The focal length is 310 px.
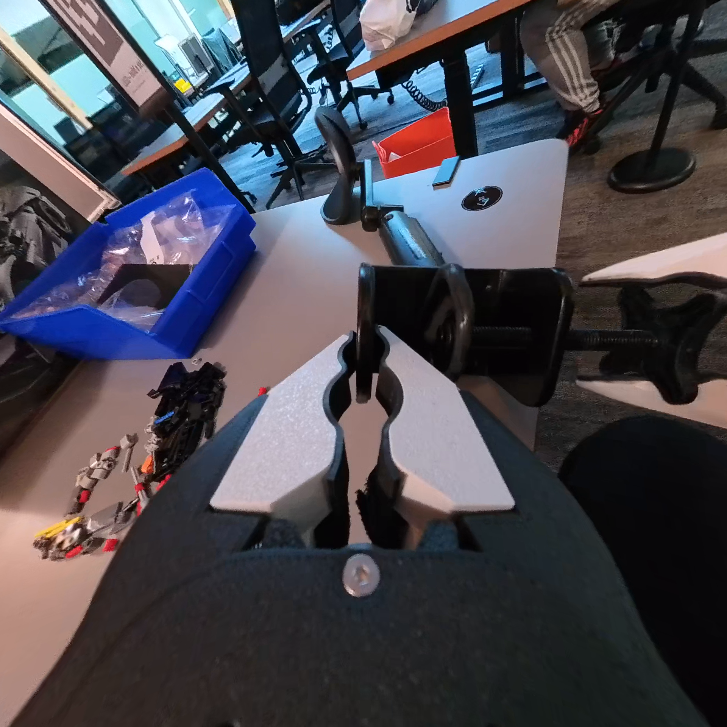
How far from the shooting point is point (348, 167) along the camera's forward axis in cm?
32.0

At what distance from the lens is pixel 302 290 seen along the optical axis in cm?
32.1

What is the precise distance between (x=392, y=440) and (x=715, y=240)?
0.165 m

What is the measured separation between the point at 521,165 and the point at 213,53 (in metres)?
5.574

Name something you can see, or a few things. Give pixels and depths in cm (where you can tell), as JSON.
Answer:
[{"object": "black desk clamp", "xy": [464, 334], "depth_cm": 11.3}, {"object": "grey table", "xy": [306, 275], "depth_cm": 33.3}, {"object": "blue bin", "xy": [130, 275]}, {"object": "black star knob", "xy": [676, 346], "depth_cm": 12.4}]

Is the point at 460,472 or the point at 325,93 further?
the point at 325,93

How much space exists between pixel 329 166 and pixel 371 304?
252.8 centimetres

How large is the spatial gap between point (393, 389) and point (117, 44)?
2.845 ft

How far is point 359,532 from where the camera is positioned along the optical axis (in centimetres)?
16.8

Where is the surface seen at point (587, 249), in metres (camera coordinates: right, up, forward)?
(0.801, 0.407, 1.091)

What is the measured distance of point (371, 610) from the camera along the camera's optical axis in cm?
4.5

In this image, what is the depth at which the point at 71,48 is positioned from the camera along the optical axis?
4.838 m

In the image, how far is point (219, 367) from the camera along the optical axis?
307 mm

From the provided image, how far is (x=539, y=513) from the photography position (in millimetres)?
62

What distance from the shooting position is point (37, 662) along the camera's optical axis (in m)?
0.208

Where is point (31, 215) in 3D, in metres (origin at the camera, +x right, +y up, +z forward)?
(-0.460, 0.206, 0.423)

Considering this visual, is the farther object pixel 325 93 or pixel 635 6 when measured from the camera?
pixel 325 93

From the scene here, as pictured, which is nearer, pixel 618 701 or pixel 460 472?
pixel 618 701
